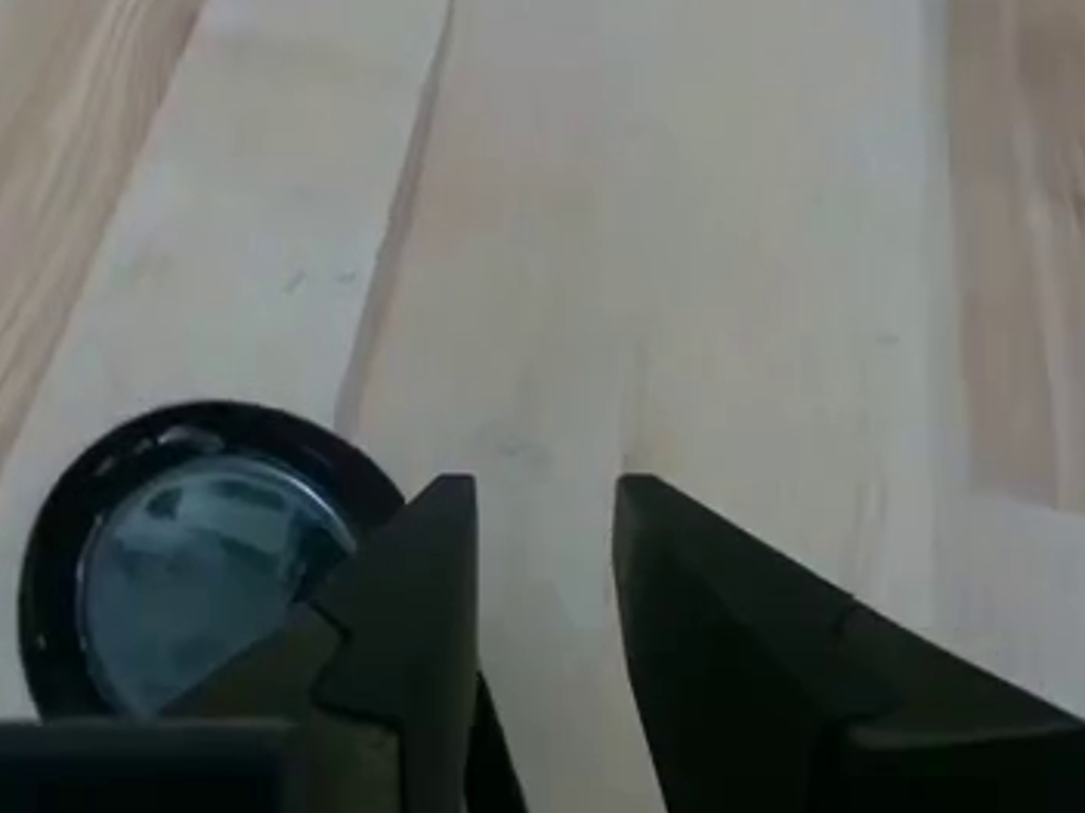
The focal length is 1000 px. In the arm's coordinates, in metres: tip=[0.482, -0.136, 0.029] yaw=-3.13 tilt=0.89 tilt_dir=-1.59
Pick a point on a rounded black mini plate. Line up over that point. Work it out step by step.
Rounded black mini plate: pixel (217, 502)
Spot straight below the gripper: (527, 613)
Error right in the picture ≈ -0.043 m
Error up in the picture ≈ 0.012 m
Picture right, in the arm's axes = (cos(yaw), sin(yaw)) = (cos(-3.13), sin(-3.13)) = (-1.000, -0.012)
Picture up, in the arm's axes = (-sin(yaw), cos(yaw)) = (0.012, -1.000)
Move = error right × picture right + error up × picture up = -0.043 × (-1.000, -0.012) + 0.012 × (0.012, -1.000) = (0.043, -0.011) m
Goal = tip + move = (0.482, -0.136) + (0.043, -0.011) = (0.525, -0.147) m
Length of the move = √(0.043² + (-0.011)²) = 0.044 m
Lined up already (within 0.02 m)? 0.044 ≥ 0.02, so no
